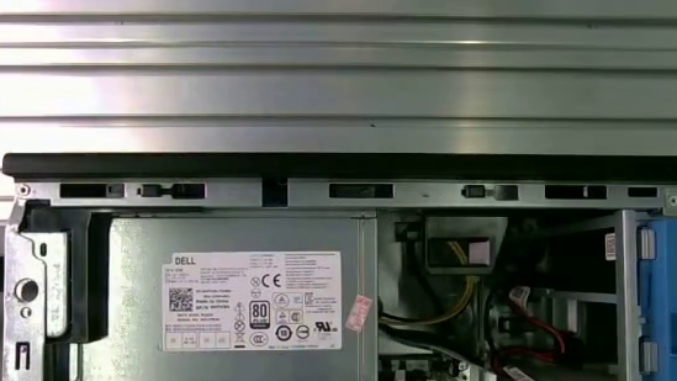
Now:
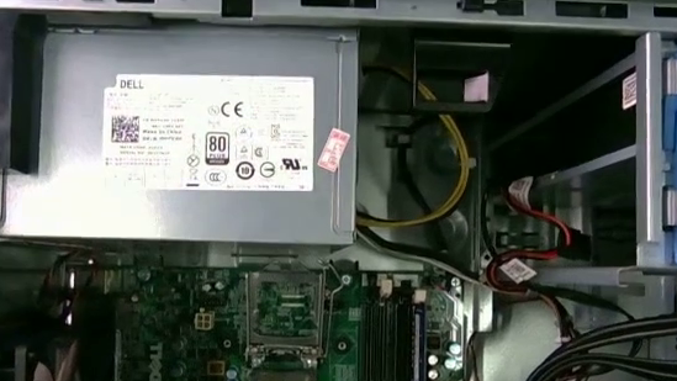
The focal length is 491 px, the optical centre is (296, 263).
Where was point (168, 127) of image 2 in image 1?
[217, 297]
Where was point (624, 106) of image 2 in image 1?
[607, 258]
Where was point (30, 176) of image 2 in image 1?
[101, 343]
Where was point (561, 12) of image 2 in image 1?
[550, 195]
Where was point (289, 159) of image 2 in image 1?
[321, 322]
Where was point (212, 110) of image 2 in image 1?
[254, 281]
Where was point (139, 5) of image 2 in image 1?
[192, 200]
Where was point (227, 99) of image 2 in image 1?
[267, 271]
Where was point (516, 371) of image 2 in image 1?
out of view
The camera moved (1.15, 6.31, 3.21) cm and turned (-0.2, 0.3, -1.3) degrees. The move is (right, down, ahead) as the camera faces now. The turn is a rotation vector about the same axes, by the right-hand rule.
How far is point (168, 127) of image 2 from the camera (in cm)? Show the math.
Match in image 1: (217, 297)
Lens distortion: small
Without the rotation = (217, 297) rotated by (0.2, -0.3, 1.3) degrees = (214, 293)
Disparity in y = 293 - 127 = 166 px
Pixels from centre = 293 - 263 = 30 px
Depth = (focal length * move down - pixels from centre * move ahead) / disparity = (491 * 6.31 - 30 * 3.21) / 166 = (3098.21 - 96.3) / 166 = 3001.91 / 166 = 18.1 cm
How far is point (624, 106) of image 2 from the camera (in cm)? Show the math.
Match in image 1: (607, 258)
Lens distortion: small
Without the rotation = (607, 258) rotated by (0.2, -0.3, 1.3) degrees = (603, 263)
Disparity in y = 263 - 106 = 157 px
Pixels from centre = 263 - 263 = 0 px
Depth = (focal length * move down - pixels from centre * move ahead) / disparity = (491 * 6.31 - 0 * 3.21) / 157 = (3098.21 - 0) / 157 = 3098.21 / 157 = 19.7 cm
